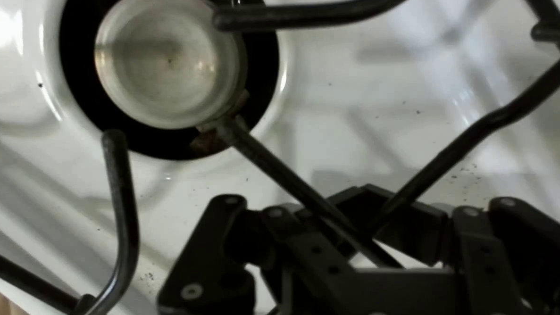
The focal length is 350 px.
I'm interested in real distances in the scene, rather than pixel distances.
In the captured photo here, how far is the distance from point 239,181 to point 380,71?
0.10 m

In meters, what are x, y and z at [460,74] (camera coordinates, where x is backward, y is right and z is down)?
(-0.184, 0.098, -0.045)

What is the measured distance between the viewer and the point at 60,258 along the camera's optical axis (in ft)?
0.64

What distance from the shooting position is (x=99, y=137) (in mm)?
180

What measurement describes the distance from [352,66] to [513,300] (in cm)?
13.4

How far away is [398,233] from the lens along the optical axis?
143mm

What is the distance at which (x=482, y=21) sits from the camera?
0.578ft

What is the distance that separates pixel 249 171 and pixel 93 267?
10.4 cm

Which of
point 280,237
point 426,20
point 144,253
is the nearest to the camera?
point 280,237

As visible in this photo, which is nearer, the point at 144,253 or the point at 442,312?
the point at 442,312

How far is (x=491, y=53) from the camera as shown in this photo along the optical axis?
0.594 feet

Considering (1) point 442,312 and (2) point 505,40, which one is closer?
(1) point 442,312

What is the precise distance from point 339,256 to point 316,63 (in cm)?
11.4

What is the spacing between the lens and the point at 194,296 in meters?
0.09

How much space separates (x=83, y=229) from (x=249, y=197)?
9.2 centimetres

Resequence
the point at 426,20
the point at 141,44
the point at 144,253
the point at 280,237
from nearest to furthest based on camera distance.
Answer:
the point at 280,237 → the point at 141,44 → the point at 426,20 → the point at 144,253

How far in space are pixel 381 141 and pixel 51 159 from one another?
175mm

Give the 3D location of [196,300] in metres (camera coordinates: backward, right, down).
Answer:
(-0.084, -0.020, 0.034)

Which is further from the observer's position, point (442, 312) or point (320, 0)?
point (320, 0)

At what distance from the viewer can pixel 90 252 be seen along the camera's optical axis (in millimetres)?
197

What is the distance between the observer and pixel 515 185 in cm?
20.5

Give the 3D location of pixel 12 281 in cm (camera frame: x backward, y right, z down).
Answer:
(-17.3, -13.0, 6.0)

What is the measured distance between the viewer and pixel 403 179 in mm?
201
